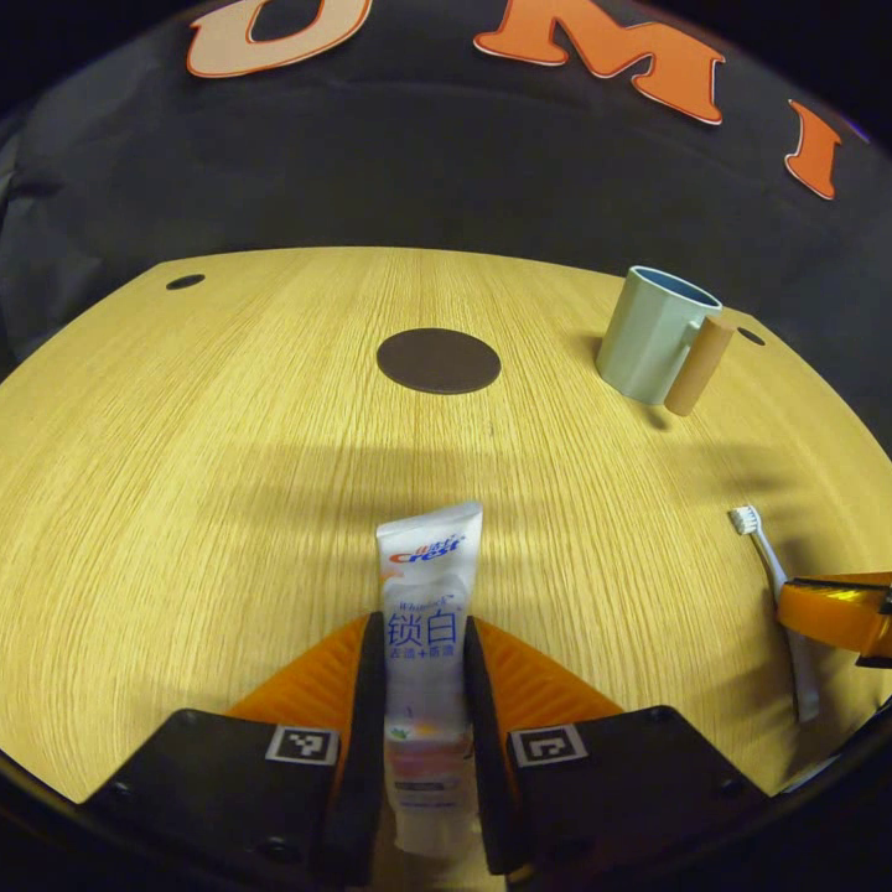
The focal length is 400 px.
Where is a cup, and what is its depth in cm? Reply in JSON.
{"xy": [663, 305], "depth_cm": 21.0}
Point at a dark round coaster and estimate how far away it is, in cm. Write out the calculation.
Pixel: (437, 361)
Opposite edges: (378, 361), (499, 361)
Size in pixels = 499 − 378 = 121 px
Real size ≈ 9.5 cm
Distance from the camera = focal length × real size ÷ size in pixels = 400 × 9.5 ÷ 121 = 31.4 cm
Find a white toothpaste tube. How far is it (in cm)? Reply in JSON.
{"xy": [426, 568], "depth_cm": 12.6}
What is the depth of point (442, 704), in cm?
9.0
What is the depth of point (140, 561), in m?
0.158
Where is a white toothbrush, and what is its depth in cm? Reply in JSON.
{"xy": [746, 518], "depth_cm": 19.3}
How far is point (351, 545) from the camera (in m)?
0.179
